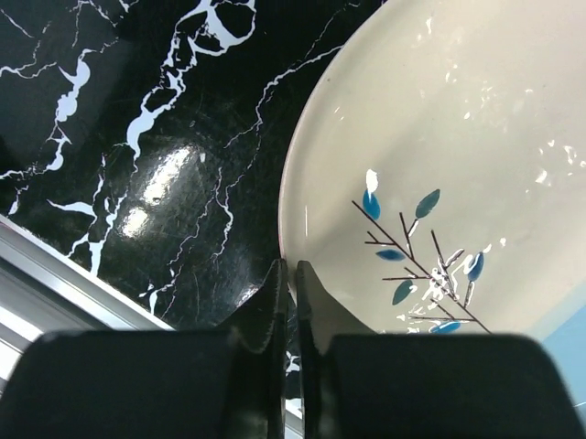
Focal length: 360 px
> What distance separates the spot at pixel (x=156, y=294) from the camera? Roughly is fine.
Looks like 7 in.
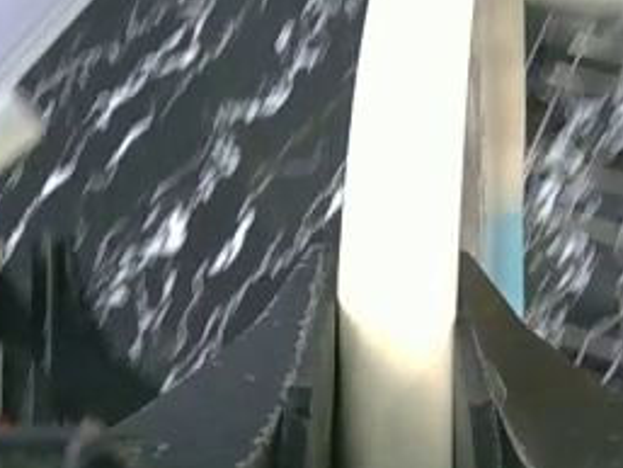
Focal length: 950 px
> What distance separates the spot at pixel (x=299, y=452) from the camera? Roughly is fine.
Looks like 3 in.
